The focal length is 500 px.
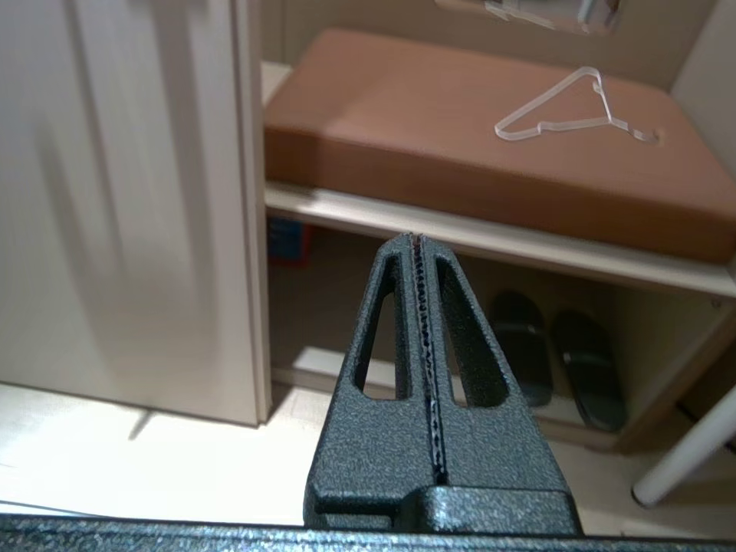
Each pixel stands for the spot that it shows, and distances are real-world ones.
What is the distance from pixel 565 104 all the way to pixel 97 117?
68.6 centimetres

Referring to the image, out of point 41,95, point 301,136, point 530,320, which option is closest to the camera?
point 41,95

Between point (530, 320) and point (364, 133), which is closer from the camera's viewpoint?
point (364, 133)

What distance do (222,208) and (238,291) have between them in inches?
5.28

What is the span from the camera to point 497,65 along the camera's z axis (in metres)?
0.912

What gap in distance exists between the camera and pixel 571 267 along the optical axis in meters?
0.661

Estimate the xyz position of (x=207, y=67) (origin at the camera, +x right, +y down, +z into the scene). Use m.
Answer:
(-0.152, -0.196, 0.462)

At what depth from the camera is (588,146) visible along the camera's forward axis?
709 millimetres

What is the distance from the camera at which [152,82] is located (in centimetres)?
48.0

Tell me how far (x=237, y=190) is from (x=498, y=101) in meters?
0.462

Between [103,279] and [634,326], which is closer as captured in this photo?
[103,279]

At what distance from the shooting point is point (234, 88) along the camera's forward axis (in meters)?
0.475

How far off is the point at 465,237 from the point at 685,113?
1.731ft

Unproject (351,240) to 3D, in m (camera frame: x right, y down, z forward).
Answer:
(-0.041, -0.084, 1.168)

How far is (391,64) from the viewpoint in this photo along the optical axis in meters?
0.851

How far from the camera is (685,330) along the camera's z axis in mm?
750

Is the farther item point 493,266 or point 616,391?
point 493,266

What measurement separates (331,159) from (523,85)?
0.401 metres

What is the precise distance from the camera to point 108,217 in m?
0.603

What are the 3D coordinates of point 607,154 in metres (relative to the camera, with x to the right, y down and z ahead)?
(0.337, -0.172, 0.696)

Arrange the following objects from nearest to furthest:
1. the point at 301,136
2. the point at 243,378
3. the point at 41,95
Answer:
the point at 41,95
the point at 301,136
the point at 243,378

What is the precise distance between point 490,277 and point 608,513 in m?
0.511

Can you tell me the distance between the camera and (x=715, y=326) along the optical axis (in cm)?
69.0
